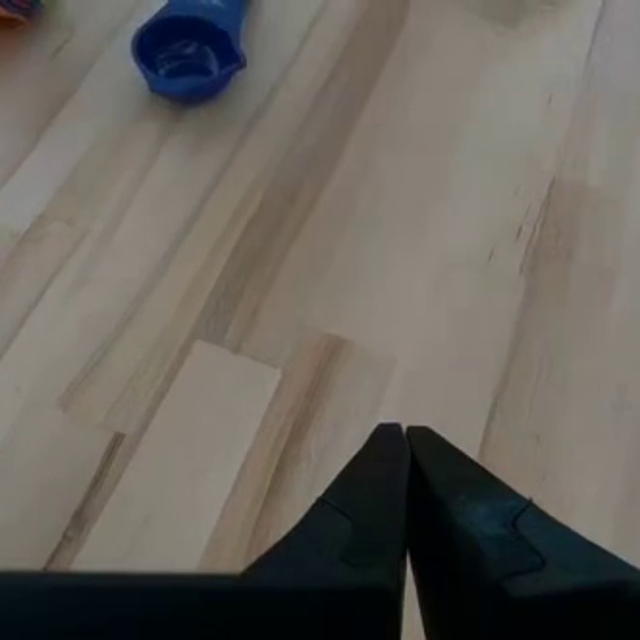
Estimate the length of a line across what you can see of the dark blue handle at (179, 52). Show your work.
Actual span ≈ 5.5 cm
Edge pixels: (133, 52), (241, 52)
Span in the image = 241 − 133 = 108 px
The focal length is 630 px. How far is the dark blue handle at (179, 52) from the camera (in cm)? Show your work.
Depth = focal length × actual span ÷ span in the image = 630 × 5.5 ÷ 108 = 32.1 cm
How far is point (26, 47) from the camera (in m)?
0.336
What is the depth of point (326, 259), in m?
0.305
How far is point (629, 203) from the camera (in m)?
0.342
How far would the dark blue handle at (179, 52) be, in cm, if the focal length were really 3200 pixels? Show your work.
Depth = focal length × actual span ÷ span in the image = 3200 × 5.5 ÷ 108 = 163.0 cm
